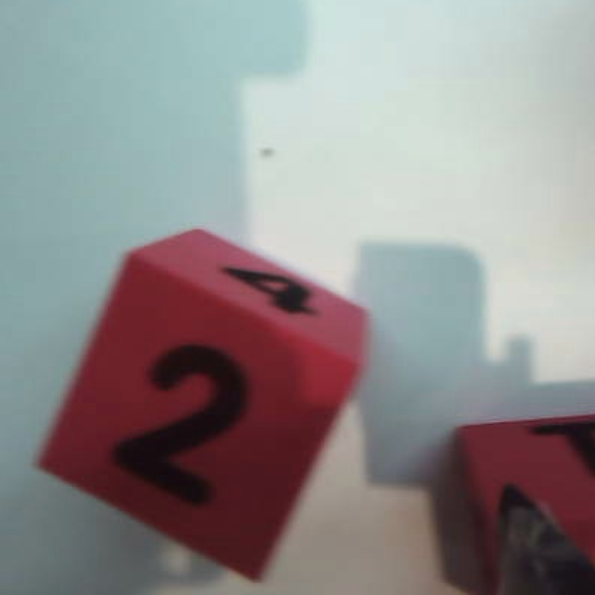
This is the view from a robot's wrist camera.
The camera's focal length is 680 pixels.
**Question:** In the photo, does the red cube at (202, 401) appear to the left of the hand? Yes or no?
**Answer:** yes

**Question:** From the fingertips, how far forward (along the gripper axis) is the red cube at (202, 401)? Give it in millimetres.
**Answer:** 36 mm

